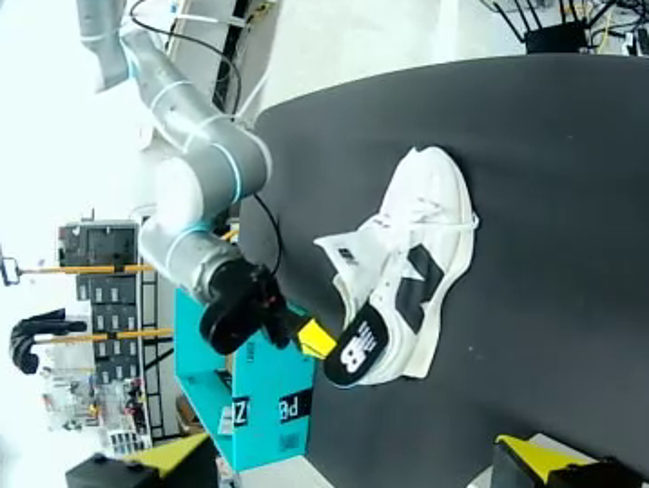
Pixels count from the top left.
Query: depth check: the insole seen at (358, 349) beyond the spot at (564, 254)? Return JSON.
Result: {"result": true}
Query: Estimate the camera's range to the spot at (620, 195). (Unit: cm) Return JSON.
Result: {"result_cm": 27.5}
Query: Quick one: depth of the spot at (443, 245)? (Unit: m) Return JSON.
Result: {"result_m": 0.401}
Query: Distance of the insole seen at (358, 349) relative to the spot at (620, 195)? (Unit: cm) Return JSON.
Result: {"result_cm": 31.5}
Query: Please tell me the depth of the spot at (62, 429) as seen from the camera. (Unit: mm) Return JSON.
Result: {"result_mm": 2682}
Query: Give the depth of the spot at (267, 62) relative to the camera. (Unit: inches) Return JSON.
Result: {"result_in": 106.5}
